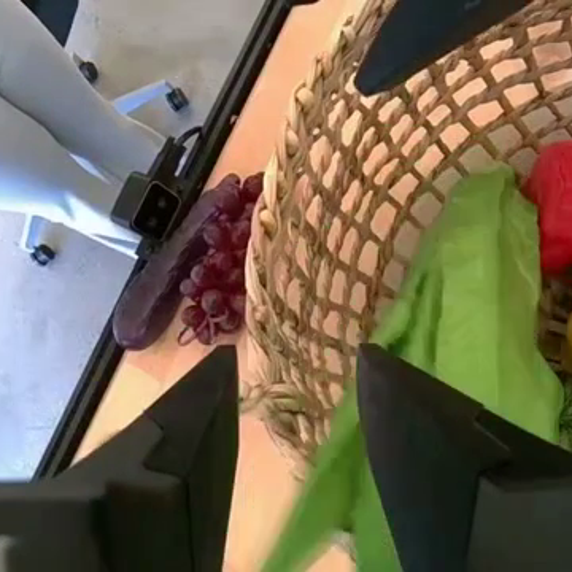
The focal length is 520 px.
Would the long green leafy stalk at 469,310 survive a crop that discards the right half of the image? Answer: no
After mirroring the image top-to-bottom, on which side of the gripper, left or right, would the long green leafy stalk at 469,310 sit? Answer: right
